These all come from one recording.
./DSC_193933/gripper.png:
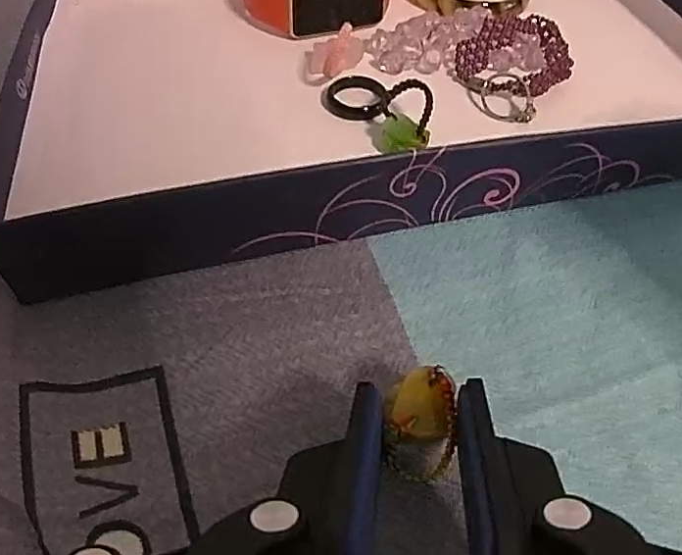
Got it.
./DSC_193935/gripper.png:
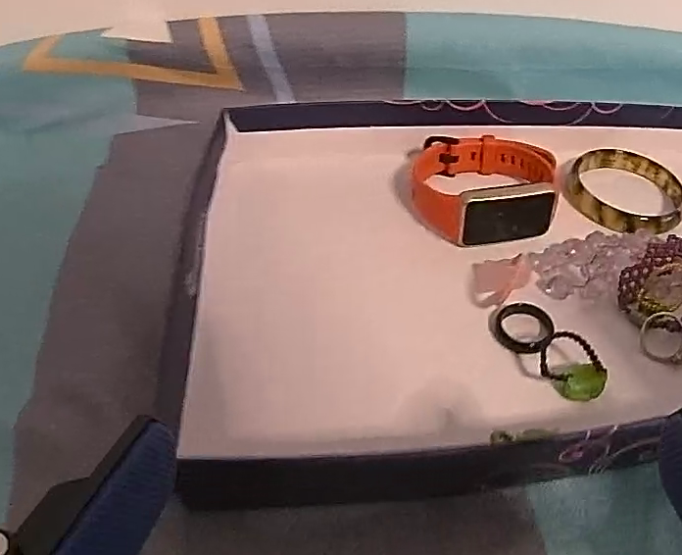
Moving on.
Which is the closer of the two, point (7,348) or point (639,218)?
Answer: Point (7,348)
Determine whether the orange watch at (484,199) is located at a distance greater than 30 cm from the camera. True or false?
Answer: False
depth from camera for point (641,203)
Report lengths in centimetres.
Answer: Around 26.8 cm
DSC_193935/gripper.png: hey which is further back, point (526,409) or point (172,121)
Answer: Point (172,121)
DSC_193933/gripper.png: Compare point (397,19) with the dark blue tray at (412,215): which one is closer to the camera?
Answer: The dark blue tray at (412,215)
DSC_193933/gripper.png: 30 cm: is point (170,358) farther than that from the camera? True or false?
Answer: False
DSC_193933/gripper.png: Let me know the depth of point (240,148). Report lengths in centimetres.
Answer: Around 19.3 cm
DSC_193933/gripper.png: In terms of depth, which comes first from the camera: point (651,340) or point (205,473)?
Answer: Point (205,473)
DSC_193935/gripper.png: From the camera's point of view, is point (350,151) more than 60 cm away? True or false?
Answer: False
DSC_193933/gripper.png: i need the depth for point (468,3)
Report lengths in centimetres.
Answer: Around 24.3 cm
